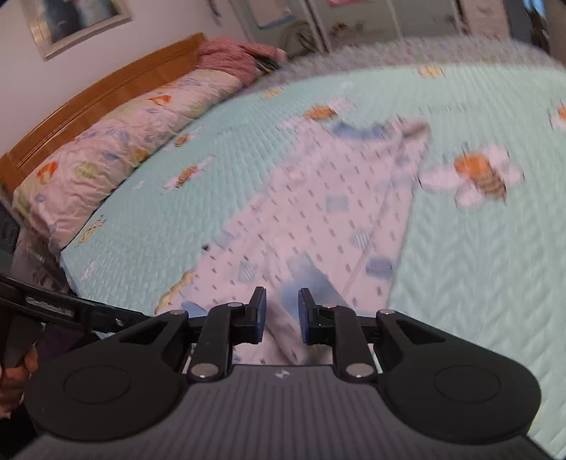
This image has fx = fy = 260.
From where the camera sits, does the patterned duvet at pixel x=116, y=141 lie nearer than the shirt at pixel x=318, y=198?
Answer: no
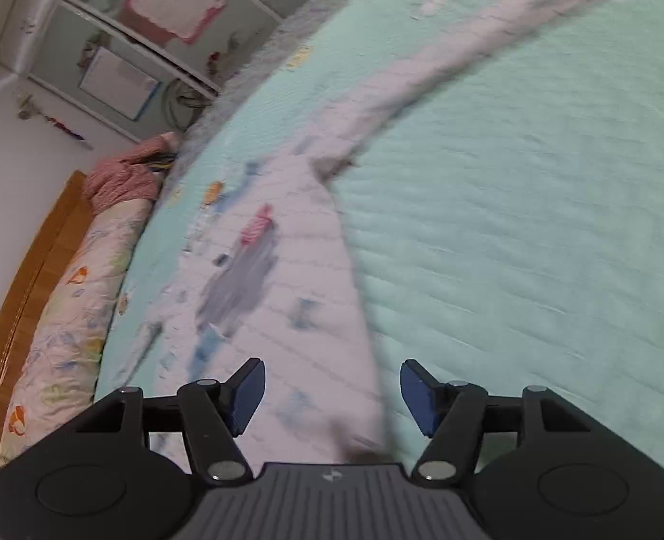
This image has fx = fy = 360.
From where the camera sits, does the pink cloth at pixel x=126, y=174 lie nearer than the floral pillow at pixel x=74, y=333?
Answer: no
